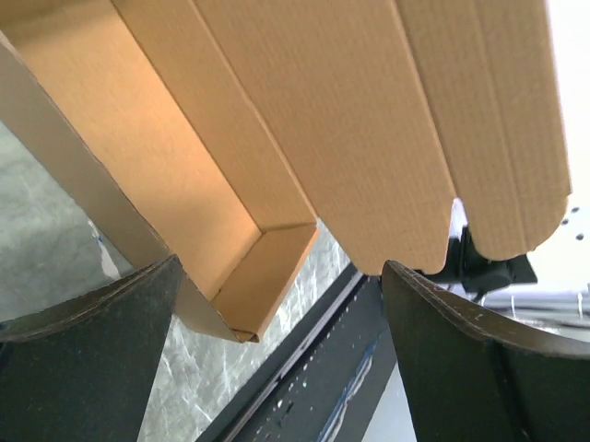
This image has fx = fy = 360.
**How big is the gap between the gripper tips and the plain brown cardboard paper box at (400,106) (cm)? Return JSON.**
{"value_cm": 8.8}

